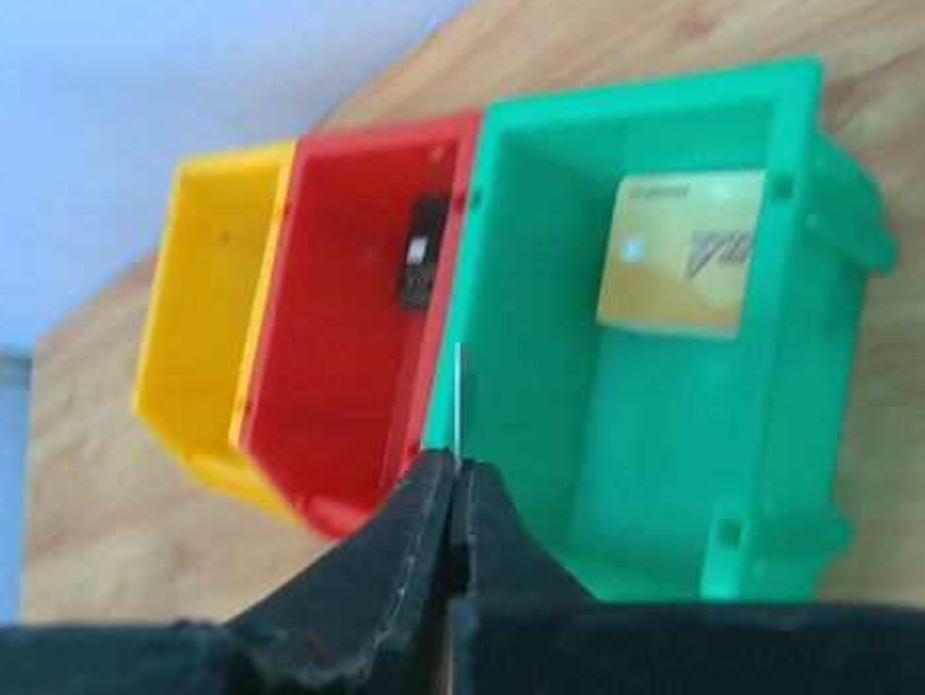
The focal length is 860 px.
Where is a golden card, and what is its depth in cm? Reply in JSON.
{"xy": [683, 257], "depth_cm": 29.8}
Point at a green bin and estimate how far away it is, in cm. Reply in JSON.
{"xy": [653, 473], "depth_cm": 31.8}
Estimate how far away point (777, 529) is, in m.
0.228
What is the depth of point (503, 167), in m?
0.294
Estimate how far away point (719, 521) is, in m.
0.217
